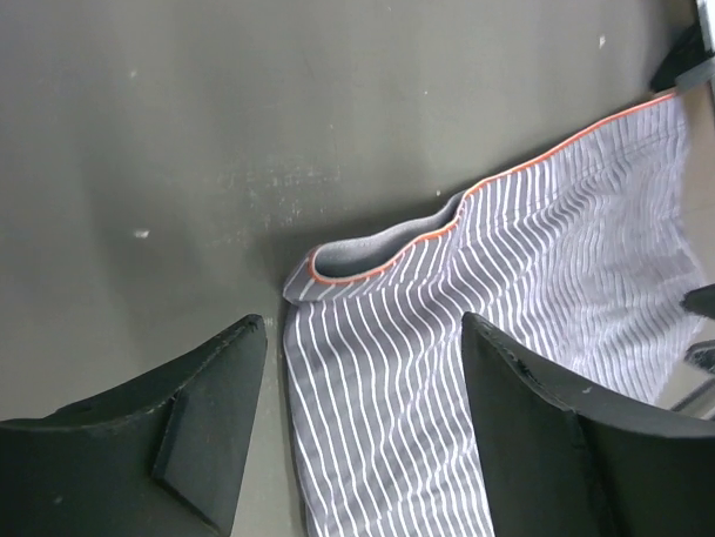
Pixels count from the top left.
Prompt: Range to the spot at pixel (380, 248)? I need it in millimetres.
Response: Approximately 194 millimetres.

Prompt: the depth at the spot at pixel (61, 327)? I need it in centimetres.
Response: Approximately 14.0 centimetres.

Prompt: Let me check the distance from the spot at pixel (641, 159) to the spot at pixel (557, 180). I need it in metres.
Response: Approximately 0.096 metres.

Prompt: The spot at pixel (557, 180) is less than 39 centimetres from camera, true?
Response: Yes.

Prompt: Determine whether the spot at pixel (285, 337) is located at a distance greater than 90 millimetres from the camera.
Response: Yes.

